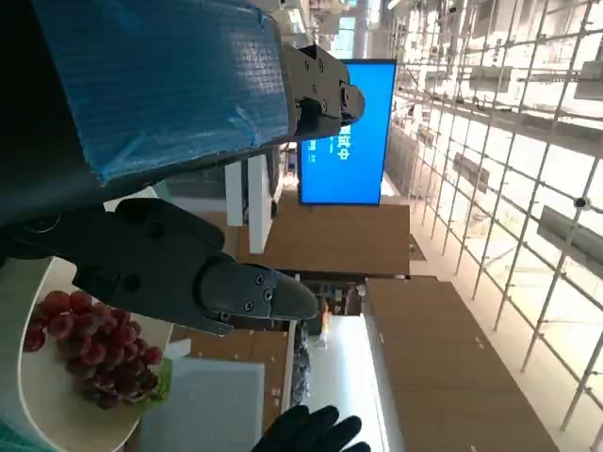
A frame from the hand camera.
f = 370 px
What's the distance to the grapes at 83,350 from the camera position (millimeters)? 262 mm, roughly.
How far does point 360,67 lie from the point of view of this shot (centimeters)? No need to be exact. The camera is 139 cm from point 360,67.
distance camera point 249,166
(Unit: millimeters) 1335 mm, roughly.
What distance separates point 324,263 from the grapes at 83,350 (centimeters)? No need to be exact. Roughly 358 cm in a straight line.
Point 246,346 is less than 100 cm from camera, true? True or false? false
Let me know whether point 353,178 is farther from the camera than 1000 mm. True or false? true
